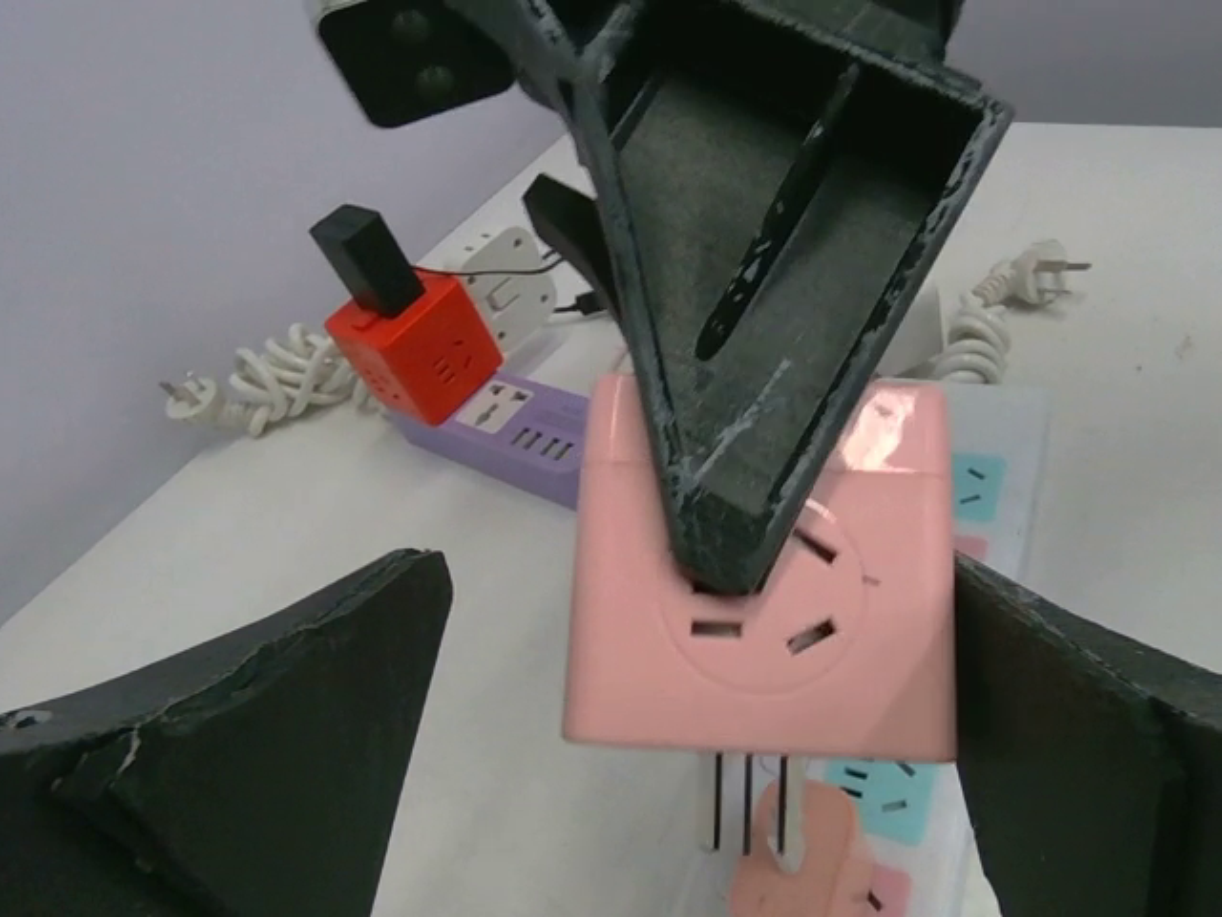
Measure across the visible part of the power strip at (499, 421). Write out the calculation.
Actual size ≈ 5.5 cm
Opposite edges: (478, 471), (518, 376)
Size in the image = √((518 − 478)² + (471 − 376)²) = 103 px
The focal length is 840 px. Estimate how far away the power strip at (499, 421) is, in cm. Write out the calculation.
Distance = focal length × actual size ÷ size in the image = 840 × 5.5 ÷ 103 = 44.9 cm
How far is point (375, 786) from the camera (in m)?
0.12
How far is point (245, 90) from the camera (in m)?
0.54
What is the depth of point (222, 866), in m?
0.08
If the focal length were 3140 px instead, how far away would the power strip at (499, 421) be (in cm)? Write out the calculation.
Distance = focal length × actual size ÷ size in the image = 3140 × 5.5 ÷ 103 = 167.7 cm
